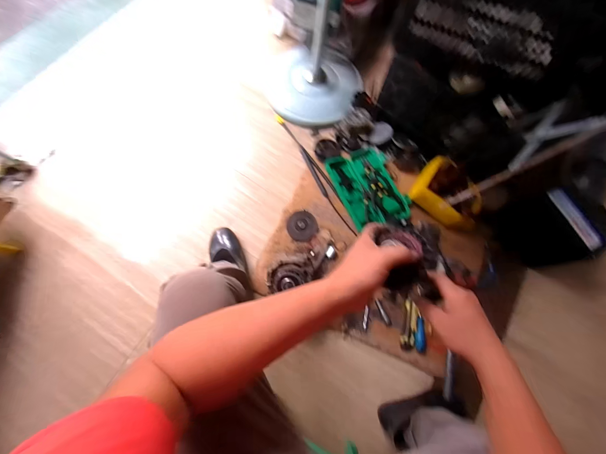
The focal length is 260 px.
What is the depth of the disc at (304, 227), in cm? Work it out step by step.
Opposite edges: (286, 226), (318, 226)
Actual span ≈ 10.9 cm
Span in pixels = 318 − 286 = 32 px
Depth = focal length × actual span ÷ span in pixels = 260 × 10.9 ÷ 32 = 88.6 cm
